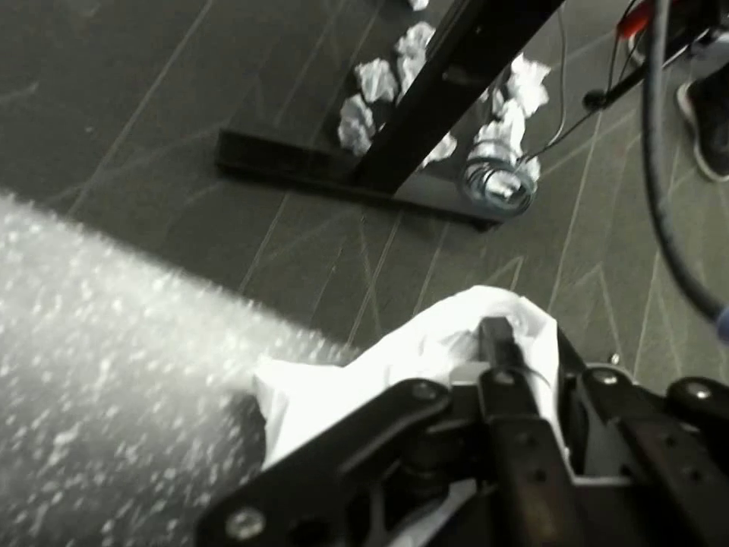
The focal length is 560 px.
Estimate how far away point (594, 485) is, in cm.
9.6
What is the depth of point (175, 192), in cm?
101.6
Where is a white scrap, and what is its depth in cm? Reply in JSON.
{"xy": [375, 77], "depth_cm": 119.0}
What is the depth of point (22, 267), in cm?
17.0
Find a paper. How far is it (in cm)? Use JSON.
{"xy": [307, 393], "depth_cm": 14.9}
